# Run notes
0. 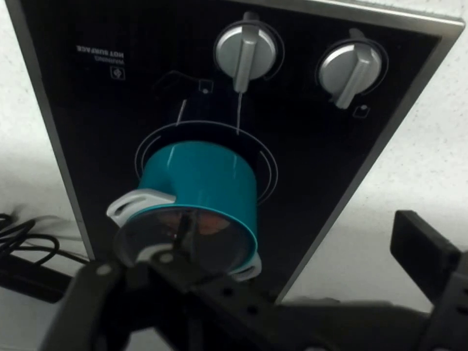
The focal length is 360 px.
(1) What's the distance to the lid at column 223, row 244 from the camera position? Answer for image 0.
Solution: 302 mm.
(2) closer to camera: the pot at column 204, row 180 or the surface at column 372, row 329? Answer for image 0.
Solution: The surface at column 372, row 329.
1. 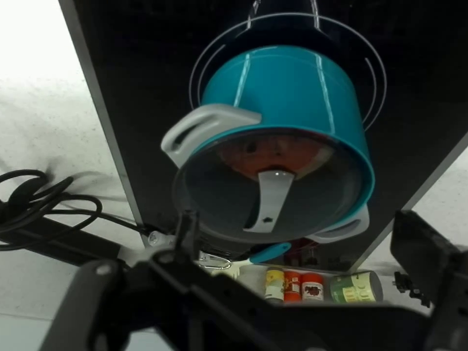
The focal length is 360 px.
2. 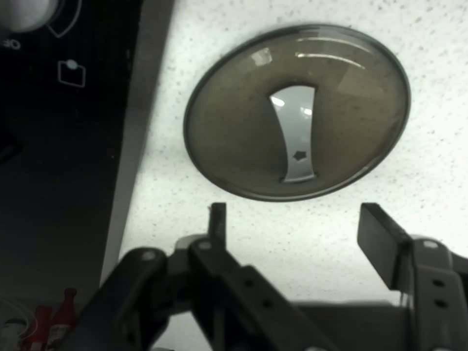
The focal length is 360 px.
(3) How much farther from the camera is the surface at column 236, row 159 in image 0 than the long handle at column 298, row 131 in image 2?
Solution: 151 mm.
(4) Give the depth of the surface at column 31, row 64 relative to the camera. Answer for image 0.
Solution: 277 mm.
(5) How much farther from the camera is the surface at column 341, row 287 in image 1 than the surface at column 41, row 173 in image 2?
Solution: 325 mm.
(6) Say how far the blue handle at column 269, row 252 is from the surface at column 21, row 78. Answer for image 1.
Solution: 338 mm.
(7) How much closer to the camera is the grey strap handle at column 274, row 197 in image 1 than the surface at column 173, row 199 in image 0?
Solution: 59 mm.
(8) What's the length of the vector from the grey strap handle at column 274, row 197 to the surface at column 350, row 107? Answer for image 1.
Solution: 69 mm.
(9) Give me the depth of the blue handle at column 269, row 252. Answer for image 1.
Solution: 470 mm.
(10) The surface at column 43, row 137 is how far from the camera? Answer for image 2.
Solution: 177 mm.
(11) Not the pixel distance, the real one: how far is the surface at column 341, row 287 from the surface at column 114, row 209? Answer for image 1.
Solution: 336 mm.
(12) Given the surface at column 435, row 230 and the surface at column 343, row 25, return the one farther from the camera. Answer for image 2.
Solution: The surface at column 435, row 230.
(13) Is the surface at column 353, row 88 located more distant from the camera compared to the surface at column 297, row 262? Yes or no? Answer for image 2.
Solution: No.
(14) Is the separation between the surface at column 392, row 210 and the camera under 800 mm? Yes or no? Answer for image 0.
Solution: Yes.
